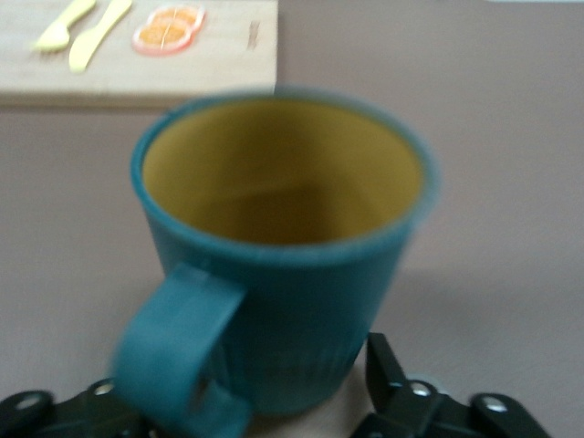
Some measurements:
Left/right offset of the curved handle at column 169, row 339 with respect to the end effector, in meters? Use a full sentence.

Taken left-right from the claw, the curved handle at column 169, row 339 is located 0.012 m left.

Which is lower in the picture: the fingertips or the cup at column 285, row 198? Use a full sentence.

The fingertips are lower in the picture.

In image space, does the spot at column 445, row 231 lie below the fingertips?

No.

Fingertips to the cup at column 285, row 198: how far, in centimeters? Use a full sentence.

From the fingertips, the distance to the cup at column 285, row 198 comes to 7.7 cm.

